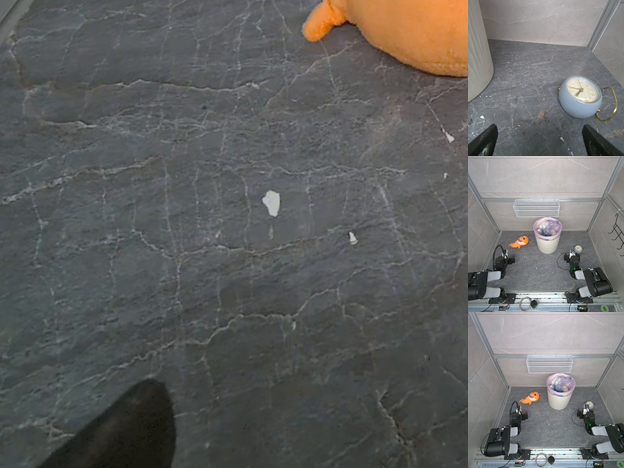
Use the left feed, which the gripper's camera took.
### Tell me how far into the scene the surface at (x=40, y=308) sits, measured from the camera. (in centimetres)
21.5 cm

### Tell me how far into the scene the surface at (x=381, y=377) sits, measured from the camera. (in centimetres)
16.4 cm

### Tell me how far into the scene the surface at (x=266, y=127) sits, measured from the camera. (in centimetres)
22.1 cm

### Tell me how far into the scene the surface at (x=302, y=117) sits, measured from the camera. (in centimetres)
21.7 cm

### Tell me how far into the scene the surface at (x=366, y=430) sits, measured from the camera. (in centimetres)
15.9 cm

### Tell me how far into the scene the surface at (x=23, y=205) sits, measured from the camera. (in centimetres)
23.9 cm

